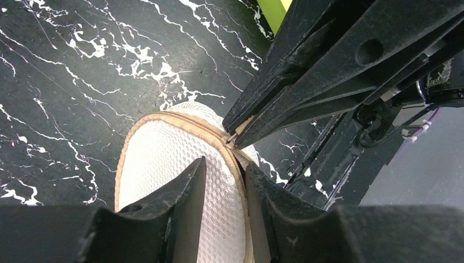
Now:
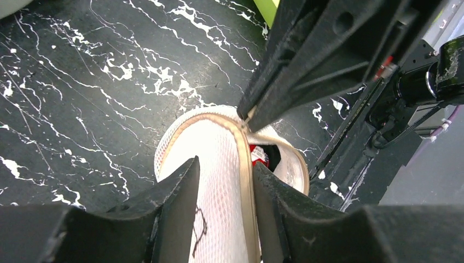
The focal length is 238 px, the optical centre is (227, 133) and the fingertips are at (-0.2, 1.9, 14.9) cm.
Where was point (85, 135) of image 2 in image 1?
[44, 120]
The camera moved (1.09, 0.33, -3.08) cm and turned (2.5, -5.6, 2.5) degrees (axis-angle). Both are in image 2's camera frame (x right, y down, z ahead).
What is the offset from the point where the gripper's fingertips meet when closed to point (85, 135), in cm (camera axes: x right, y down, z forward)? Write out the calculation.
In image 1: (44, 120)
Lens distortion: small
Without the rotation = (44, 120) rotated by (-2.5, 5.6, -2.5) degrees = (78, 138)
Shift in x = 78 - 85 = -7 px, too small to triangulate
Estimated depth ~ 32.3 cm
Right of the camera ~ -19.6 cm
Down from the camera ~ 0.3 cm
Offset = (right, down, depth) - fingertips = (-19.6, 0.3, 32.3) - (-0.2, 1.9, 14.9) = (-19.4, -1.6, 17.4) cm
Is that point where the fingertips would close? no
